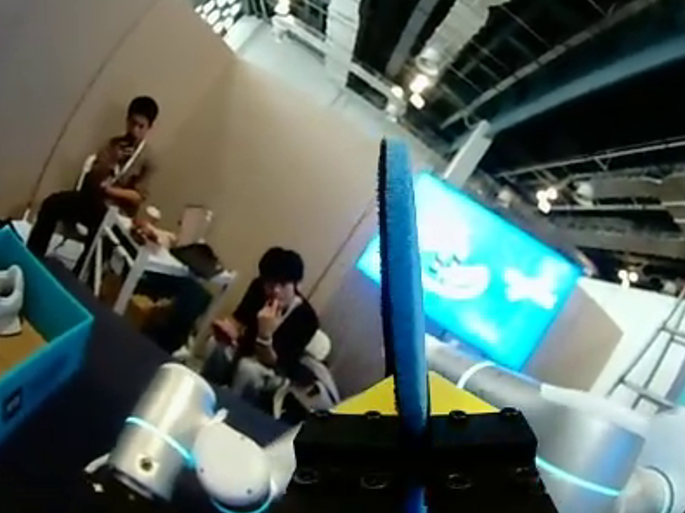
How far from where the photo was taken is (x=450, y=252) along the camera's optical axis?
5.885ft

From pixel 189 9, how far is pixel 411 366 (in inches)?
99.74

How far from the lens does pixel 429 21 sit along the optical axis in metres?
4.842

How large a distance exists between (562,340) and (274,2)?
776.1 cm

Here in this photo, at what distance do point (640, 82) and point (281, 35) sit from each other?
681.0 centimetres

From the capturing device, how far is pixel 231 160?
219.0 cm

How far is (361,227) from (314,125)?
0.704 metres

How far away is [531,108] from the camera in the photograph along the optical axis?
472.6 centimetres

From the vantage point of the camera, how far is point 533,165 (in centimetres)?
606.6

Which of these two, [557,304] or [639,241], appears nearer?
[557,304]

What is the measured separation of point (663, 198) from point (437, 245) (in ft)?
17.062

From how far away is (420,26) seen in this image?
506.2cm

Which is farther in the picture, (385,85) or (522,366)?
(385,85)

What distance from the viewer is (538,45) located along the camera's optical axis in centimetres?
395.8

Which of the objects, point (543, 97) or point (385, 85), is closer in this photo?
point (543, 97)

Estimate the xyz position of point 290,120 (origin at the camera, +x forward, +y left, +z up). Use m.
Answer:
(2.184, 0.351, 0.838)

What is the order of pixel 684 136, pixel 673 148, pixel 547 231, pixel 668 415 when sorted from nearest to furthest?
pixel 668 415 → pixel 684 136 → pixel 673 148 → pixel 547 231

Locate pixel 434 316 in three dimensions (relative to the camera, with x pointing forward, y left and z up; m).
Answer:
(1.795, -0.455, -0.305)

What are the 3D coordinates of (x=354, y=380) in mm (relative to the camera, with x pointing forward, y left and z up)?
(2102, -52, -735)

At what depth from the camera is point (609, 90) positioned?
3518 millimetres

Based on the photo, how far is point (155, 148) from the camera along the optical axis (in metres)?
2.181

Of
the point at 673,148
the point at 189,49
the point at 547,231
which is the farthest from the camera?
the point at 547,231

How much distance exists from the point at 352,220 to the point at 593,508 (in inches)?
77.78
